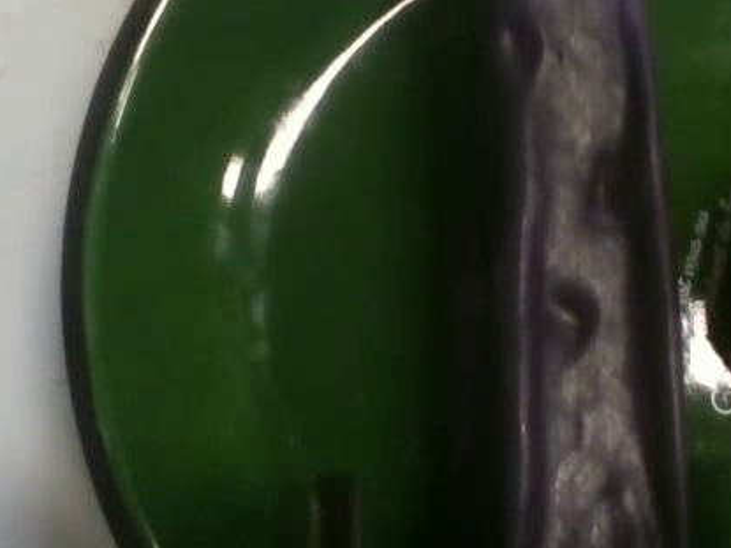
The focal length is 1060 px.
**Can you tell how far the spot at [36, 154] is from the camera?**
The spot at [36, 154] sits about 23.3 cm away.

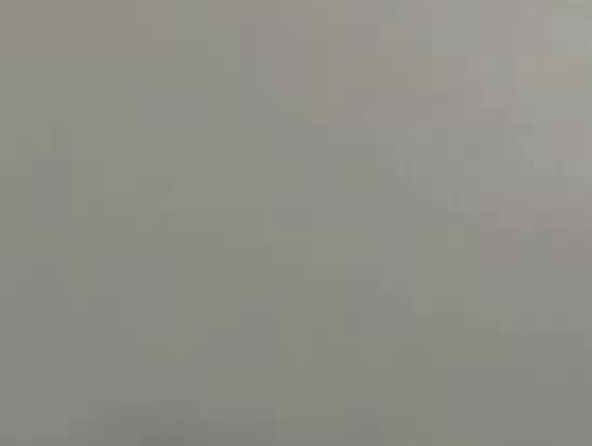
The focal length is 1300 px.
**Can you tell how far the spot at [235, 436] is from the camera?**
The spot at [235, 436] sits about 30.7 cm away.

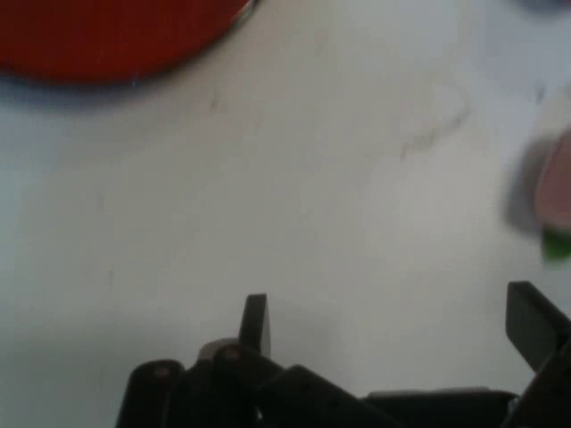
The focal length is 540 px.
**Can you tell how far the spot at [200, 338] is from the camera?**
The spot at [200, 338] sits about 30.4 cm away.

